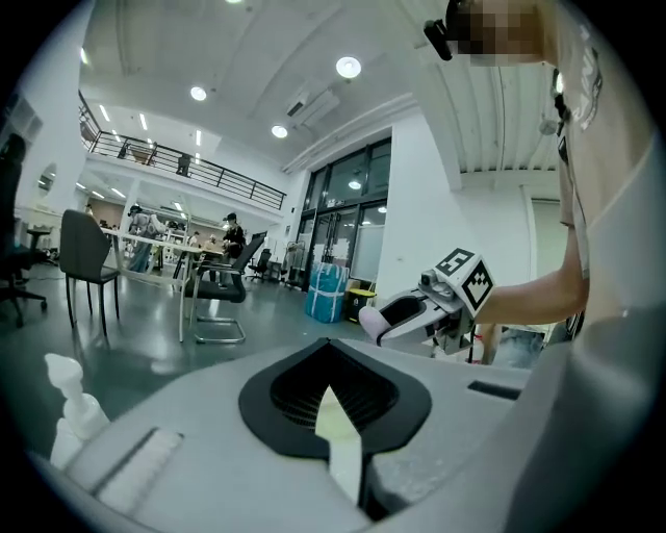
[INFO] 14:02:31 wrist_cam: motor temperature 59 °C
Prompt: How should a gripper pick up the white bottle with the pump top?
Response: Grasp it around the body and keep it upright, without pressing down on the pump.

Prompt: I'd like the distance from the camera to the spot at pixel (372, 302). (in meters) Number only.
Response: 2.62

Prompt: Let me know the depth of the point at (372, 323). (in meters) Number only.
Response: 0.22

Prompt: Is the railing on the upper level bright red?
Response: No, it's black.

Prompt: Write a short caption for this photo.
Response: A fisheye view of a bright, high-ceilinged workspace, with a person holding a gripper that carries black-and-white markers.

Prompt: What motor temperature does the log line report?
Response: The log line reports a motor temperature of 59 °C.

